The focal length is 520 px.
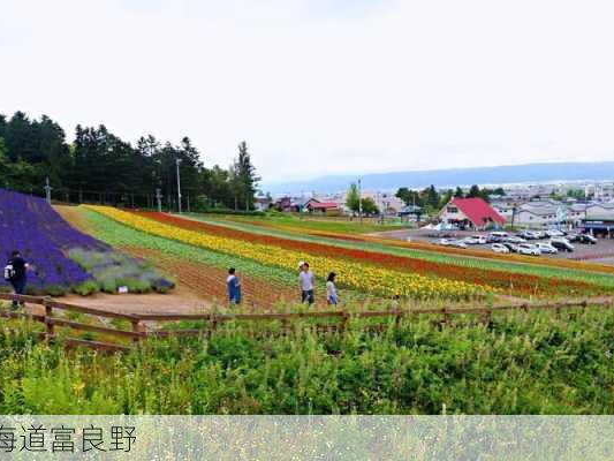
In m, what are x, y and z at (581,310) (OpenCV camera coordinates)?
(7.20, 2.11, 13.70)

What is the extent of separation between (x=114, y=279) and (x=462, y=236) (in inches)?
2662

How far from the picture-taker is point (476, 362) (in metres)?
10.1

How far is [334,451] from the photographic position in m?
7.12

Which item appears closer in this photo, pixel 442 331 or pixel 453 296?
pixel 442 331

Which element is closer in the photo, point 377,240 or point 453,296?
point 453,296

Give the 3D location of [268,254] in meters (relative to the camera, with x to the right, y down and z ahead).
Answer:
(-2.27, 1.42, 31.08)

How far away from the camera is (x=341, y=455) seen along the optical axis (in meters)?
7.09

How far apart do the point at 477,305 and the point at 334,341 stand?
4290 mm

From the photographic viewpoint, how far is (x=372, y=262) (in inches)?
1171

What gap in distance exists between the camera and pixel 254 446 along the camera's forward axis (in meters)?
6.83

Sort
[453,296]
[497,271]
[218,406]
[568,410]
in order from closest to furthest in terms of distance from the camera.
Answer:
[218,406], [568,410], [453,296], [497,271]

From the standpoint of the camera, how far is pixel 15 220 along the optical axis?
2791cm

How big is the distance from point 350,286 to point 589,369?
38.2ft

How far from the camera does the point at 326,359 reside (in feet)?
30.8

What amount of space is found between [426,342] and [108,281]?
11.5 metres

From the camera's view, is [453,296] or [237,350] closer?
[237,350]

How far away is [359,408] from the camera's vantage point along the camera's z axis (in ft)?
27.7

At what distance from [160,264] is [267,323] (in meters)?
16.5

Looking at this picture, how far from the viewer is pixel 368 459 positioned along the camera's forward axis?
23.1 feet

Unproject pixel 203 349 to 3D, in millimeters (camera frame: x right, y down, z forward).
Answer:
(-1833, 2109, 9185)

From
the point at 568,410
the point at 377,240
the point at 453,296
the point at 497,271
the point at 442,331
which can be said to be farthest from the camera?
the point at 377,240

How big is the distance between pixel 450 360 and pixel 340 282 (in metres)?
12.9
